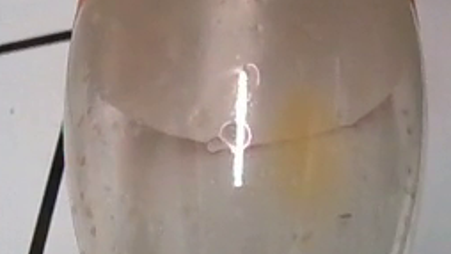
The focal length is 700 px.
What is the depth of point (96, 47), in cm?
9.8
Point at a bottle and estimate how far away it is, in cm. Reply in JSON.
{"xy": [242, 125], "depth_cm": 8.3}
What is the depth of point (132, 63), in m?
0.09
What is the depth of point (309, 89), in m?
0.09
